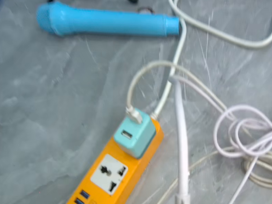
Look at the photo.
Operator: The spot at pixel (10, 197) and the spot at pixel (92, 103): distance? Give it in mm. Reply in plain English.
Robot: I get 153 mm.
Operator: How far is it from the spot at pixel (11, 175) over to the spot at pixel (230, 32)? Give it in mm. Reply in plain English.
Robot: roughly 376 mm
Operator: Looking at this photo, is the spot at pixel (37, 182) or the spot at pixel (100, 56) farther from where the picture was taken? Reply in plain English.
Robot: The spot at pixel (100, 56) is more distant.
Operator: I'd like the distance from the camera to the spot at pixel (57, 86). Give it in mm. Reply in plain English.
Robot: 403 mm, roughly.
Operator: Guess how far the spot at pixel (92, 103) is from the lens. Give it in mm. Reply in plain English.
Robot: Close to 371 mm.
Operator: The spot at pixel (10, 197) is how far from the camera? Give it in mm. Reply in plain English.
Robot: The depth is 338 mm.
Operator: camera to the spot at pixel (11, 175) distance pls
Give it in mm. Reply in plain English.
Robot: It's about 352 mm away.
Operator: what is distance of the spot at pixel (230, 32) to the camera
Give it in mm. Reply in plain English.
Robot: 363 mm.
